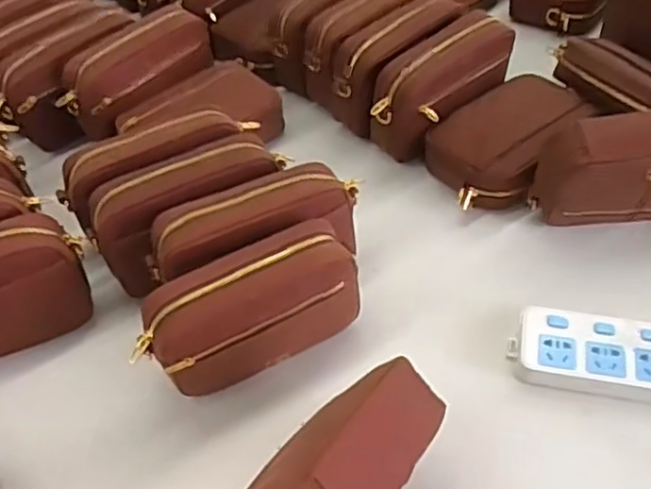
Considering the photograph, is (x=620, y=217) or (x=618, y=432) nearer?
(x=618, y=432)

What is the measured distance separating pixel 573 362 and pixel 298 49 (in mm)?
481

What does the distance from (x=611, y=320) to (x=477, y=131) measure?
0.785 ft

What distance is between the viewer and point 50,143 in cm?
86.0

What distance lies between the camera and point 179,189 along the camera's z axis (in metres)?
0.635

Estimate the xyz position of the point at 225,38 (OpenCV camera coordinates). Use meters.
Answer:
(-0.135, -0.278, 0.904)

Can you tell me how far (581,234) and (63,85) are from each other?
0.622 m

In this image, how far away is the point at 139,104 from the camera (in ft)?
2.628

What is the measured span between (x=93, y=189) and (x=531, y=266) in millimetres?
453

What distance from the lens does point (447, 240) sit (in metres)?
0.716

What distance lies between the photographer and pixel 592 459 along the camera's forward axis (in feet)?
1.815

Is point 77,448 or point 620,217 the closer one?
point 77,448

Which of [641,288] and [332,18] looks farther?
[332,18]

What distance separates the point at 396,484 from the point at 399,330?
230mm

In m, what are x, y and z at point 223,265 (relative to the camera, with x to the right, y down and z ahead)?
(-0.086, 0.018, 0.555)

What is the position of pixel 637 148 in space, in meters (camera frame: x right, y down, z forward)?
(0.289, -0.089, 0.619)

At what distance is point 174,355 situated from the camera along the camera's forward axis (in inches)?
21.77

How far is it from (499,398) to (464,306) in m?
0.110

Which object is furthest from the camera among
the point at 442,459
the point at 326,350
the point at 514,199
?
the point at 514,199

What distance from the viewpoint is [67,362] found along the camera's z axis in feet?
2.109

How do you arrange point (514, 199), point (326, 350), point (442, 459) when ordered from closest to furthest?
point (442, 459)
point (326, 350)
point (514, 199)

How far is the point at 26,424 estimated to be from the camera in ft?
1.994

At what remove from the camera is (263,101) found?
81.4cm
